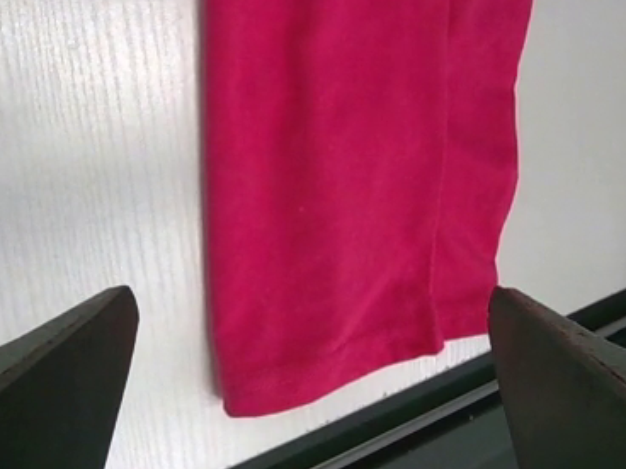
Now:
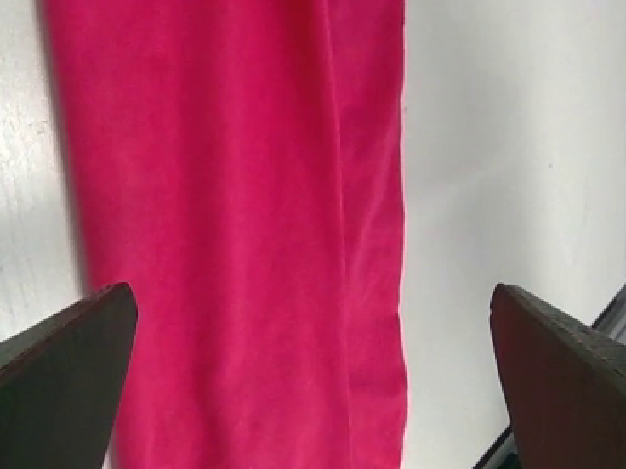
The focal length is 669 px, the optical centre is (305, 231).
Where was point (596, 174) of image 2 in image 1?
out of view
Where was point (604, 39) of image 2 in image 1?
out of view
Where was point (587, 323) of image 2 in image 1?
out of view
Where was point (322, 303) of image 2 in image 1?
[428, 25]
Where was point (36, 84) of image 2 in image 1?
out of view
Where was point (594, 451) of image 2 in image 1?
on the gripper
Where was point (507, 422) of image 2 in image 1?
out of view
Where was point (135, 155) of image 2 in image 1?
out of view
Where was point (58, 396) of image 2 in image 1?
on the gripper
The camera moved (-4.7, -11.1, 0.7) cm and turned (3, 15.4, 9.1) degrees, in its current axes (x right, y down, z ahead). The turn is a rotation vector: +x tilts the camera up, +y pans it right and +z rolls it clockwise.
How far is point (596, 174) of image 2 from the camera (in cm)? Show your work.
Match in image 1: out of view, so can't triangulate
Depth by eye ≈ 59.7 cm
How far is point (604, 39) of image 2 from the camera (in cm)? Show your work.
Match in image 1: out of view, so can't triangulate
Depth by eye ≈ 57.8 cm
